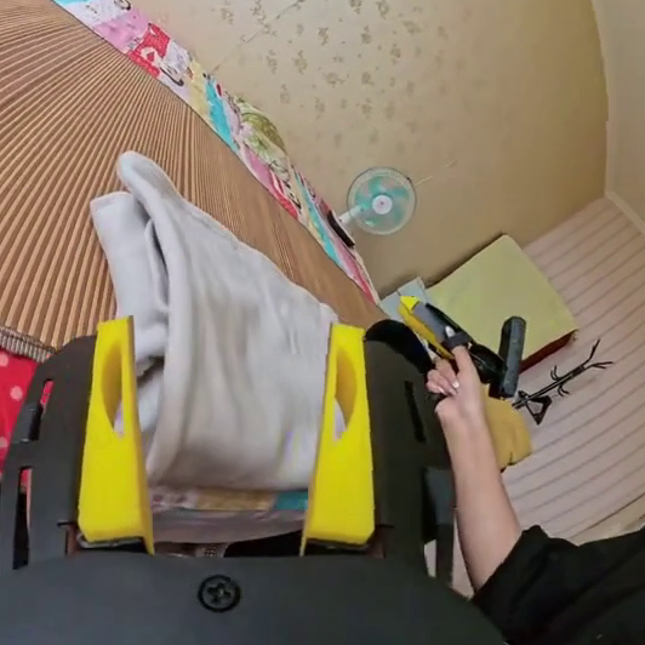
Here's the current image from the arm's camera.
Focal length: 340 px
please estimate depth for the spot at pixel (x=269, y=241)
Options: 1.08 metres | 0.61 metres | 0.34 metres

1.08 metres

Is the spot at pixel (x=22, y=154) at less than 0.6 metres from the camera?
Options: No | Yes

Yes

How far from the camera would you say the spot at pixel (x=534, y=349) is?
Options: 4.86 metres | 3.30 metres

3.30 metres

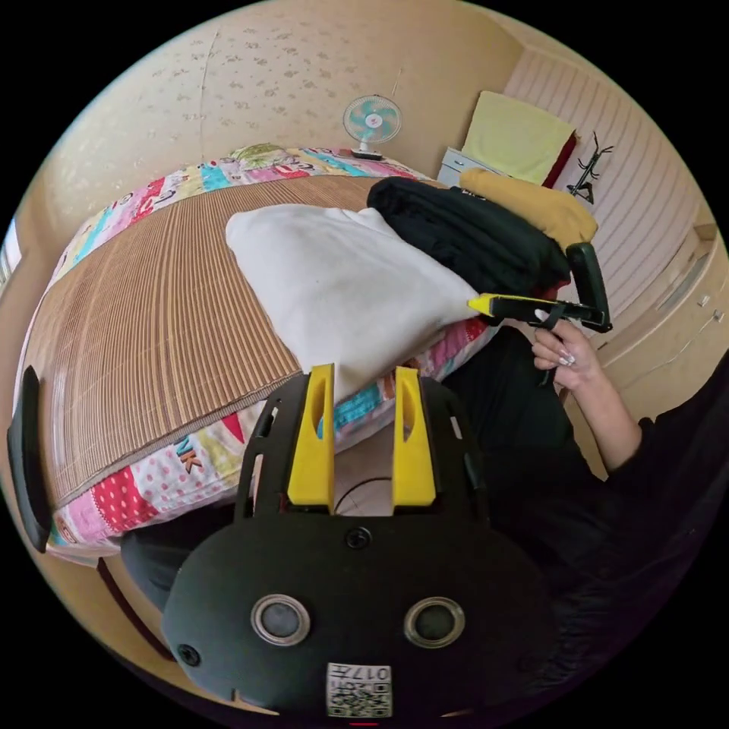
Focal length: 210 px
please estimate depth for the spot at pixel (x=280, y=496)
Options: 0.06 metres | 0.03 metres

0.06 metres

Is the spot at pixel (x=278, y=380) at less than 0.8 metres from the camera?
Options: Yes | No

Yes

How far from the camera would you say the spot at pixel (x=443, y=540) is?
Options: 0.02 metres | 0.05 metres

0.05 metres

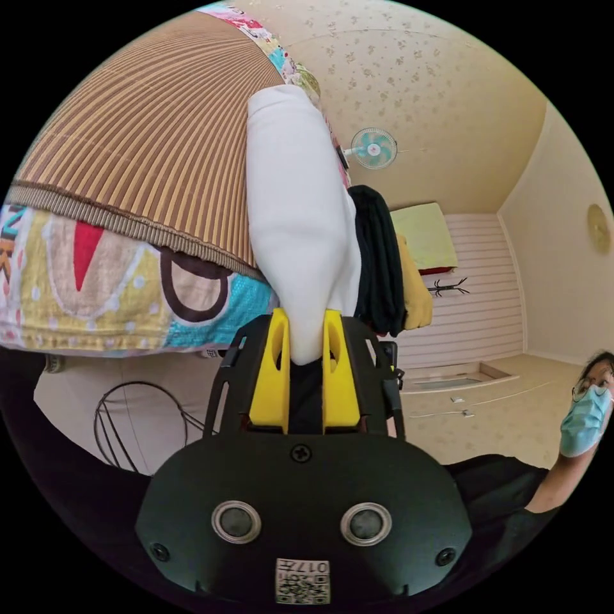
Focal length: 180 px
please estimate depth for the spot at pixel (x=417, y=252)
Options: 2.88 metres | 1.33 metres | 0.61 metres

2.88 metres

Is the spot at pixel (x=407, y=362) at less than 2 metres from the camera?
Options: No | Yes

No

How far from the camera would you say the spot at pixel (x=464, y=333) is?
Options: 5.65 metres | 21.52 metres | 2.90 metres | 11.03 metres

2.90 metres

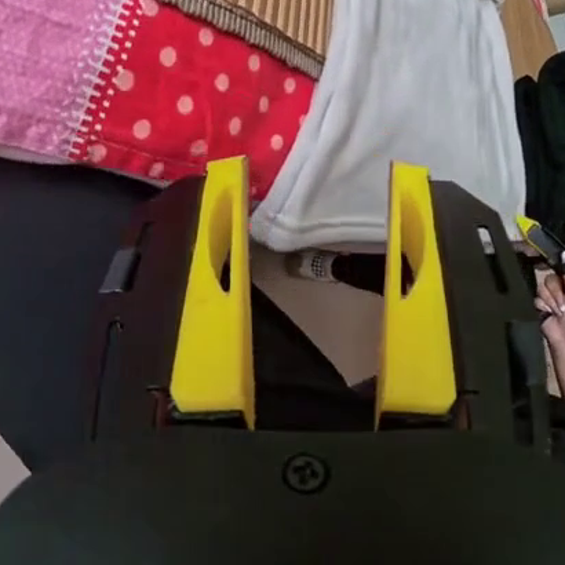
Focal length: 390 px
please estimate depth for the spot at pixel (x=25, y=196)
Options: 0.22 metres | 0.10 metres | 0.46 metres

0.22 metres

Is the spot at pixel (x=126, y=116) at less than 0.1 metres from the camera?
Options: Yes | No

No

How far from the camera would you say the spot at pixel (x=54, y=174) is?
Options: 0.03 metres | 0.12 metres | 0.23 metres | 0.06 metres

0.23 metres

